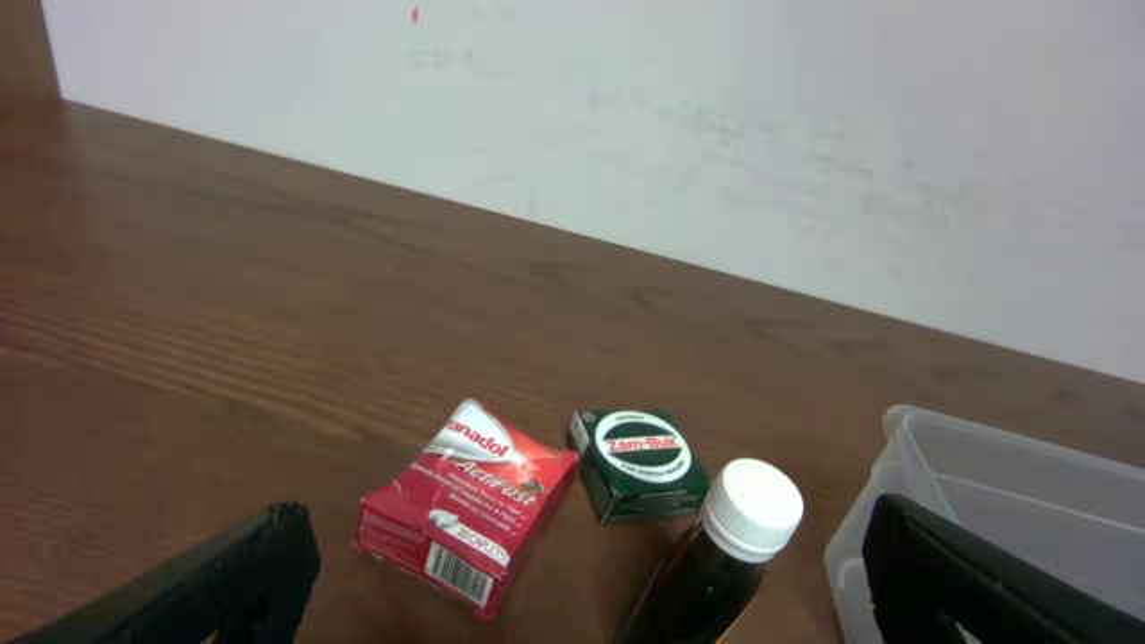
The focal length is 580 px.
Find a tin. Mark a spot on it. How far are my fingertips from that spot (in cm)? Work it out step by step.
Where the fingertips would meet: pixel (571, 528), depth ≈ 9.5 cm
Tin: pixel (637, 462), depth ≈ 32.5 cm
Forward = object depth - fingertip depth = 32.5 - 9.5 = 23.0 cm
Right of the fingertips ≈ 3.5 cm
Down from the fingertips ≈ 4.4 cm
Distance = √(forward² + right² + down²) = √(23.0² + 3.5² + 4.4²) = 23.7 cm
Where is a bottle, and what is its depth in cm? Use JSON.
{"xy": [743, 539], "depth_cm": 19.0}
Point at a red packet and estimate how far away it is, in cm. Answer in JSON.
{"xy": [469, 507], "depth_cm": 25.9}
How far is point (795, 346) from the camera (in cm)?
54.4
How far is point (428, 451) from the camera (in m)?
0.278
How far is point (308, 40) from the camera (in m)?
0.563
